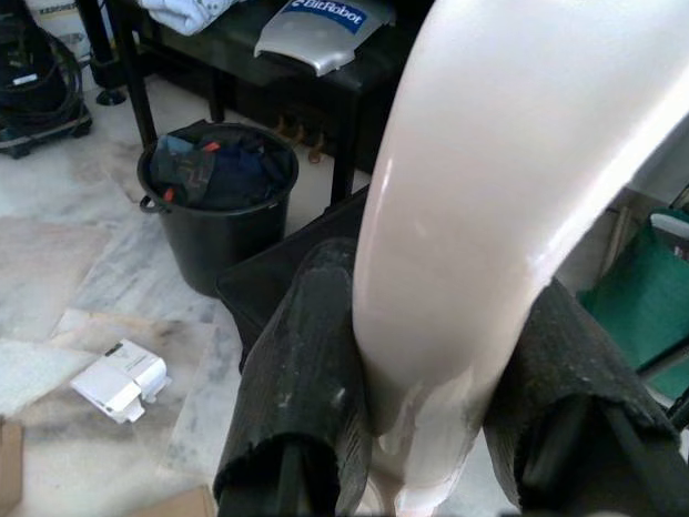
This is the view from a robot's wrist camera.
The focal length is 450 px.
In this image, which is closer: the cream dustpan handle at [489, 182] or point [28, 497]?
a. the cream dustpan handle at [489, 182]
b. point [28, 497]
a
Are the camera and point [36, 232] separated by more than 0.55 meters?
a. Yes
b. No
a
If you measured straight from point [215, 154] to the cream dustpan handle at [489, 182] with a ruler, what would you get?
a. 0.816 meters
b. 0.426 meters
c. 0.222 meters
a
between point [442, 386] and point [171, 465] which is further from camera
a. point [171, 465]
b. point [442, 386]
a
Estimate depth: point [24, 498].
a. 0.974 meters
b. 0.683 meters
b
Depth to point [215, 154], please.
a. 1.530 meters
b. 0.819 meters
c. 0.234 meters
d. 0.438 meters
b
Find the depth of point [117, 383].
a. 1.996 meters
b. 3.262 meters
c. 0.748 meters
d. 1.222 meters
c
